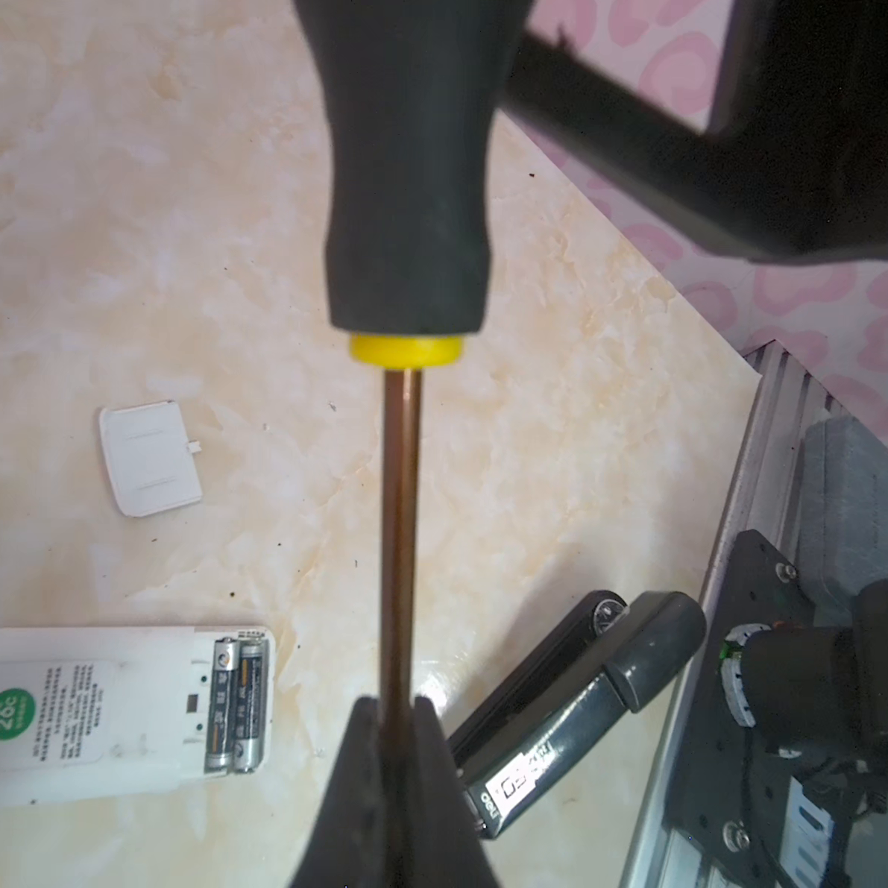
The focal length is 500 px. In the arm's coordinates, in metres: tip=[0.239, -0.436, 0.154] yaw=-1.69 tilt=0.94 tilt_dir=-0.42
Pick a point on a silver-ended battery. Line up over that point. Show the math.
Silver-ended battery: at (252, 647)
Going straight down, the gripper lands at: (260, 702)
Error right in the image ≈ -0.005 m
Error up in the image ≈ 0.020 m
Image right, in the arm's axes = (cos(yaw), sin(yaw)) = (cos(-1.69), sin(-1.69)) = (-0.119, -0.993)
Image up, in the arm's axes = (-sin(yaw), cos(yaw)) = (0.993, -0.119)
Move = error right × image right + error up × image up = -0.005 × (-0.119, -0.993) + 0.020 × (0.993, -0.119) = (0.020, 0.003) m
New position = tip + move = (0.239, -0.436) + (0.020, 0.003) = (0.259, -0.433) m
Length of the move = √(0.020² + 0.003²) = 0.02022 m
Lined up before the move (within 0.02 m)? 0.02022 ≥ 0.02, so no
